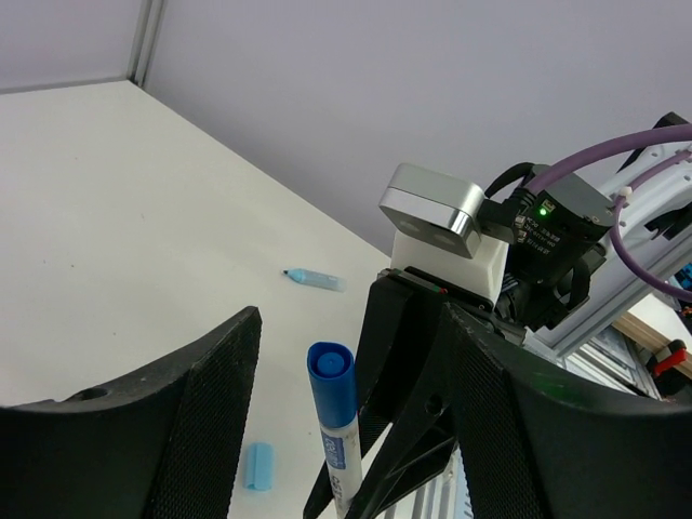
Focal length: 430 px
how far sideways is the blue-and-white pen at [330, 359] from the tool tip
0.5 centimeters to the left
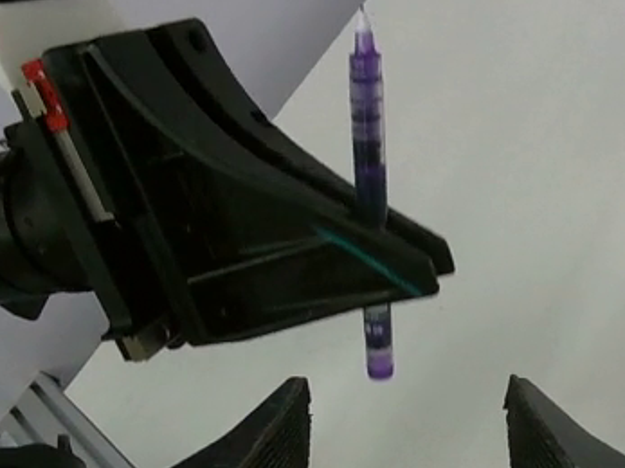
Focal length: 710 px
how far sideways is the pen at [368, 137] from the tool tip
1.1 centimeters to the left
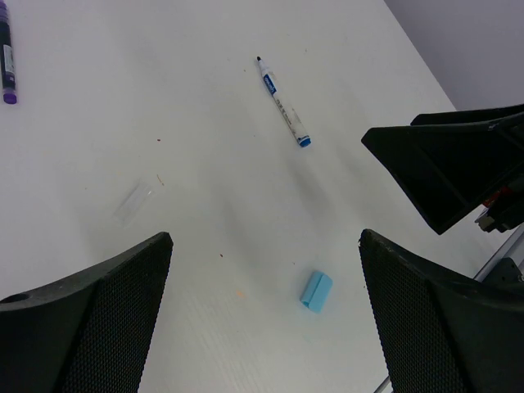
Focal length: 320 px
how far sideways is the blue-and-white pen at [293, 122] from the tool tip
3.8 centimeters to the right
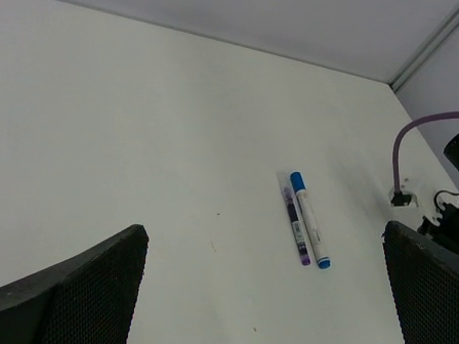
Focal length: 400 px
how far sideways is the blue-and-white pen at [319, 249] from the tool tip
6.7 centimeters to the right
